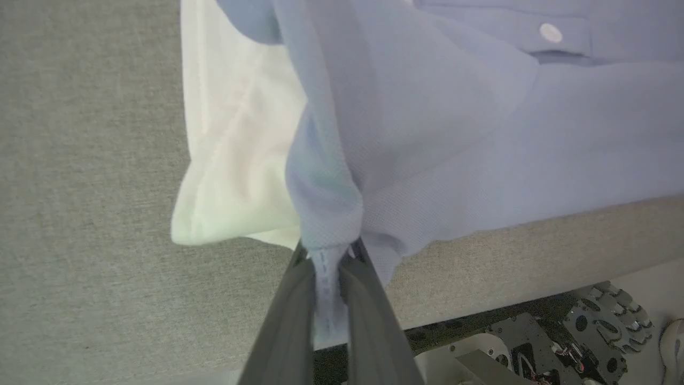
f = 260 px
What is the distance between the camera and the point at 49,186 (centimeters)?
11 centimetres.

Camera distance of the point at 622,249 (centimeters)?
17 centimetres.

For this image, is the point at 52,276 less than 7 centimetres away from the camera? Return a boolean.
False

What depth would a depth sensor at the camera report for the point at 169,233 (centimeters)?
12 centimetres.

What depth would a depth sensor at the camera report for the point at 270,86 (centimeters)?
12 centimetres.

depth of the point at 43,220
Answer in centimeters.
11 centimetres.

